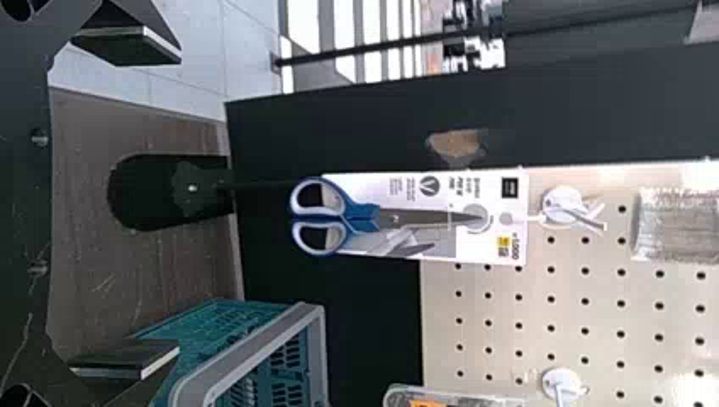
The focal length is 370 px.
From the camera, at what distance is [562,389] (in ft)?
1.15

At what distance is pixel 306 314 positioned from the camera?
0.40 meters

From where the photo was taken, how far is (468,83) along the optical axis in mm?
397

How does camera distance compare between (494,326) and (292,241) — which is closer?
(494,326)

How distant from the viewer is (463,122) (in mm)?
401

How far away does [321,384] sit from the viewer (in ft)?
1.41

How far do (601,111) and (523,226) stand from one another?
17.2 cm

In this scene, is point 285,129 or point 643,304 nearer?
point 643,304

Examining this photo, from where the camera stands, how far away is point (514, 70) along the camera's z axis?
380mm

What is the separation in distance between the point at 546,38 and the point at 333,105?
1.76 metres

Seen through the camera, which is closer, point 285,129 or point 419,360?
point 419,360

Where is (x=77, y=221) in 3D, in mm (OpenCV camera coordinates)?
(-247, 17, 317)

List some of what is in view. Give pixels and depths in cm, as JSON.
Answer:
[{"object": "scissors package", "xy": [433, 217], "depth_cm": 30.2}]

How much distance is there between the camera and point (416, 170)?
0.42m

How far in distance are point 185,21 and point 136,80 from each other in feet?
1.25

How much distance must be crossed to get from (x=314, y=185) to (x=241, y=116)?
0.14 metres

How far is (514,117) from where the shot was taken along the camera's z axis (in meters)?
0.38

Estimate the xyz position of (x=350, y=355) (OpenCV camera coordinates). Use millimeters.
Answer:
(-12, 193, 460)
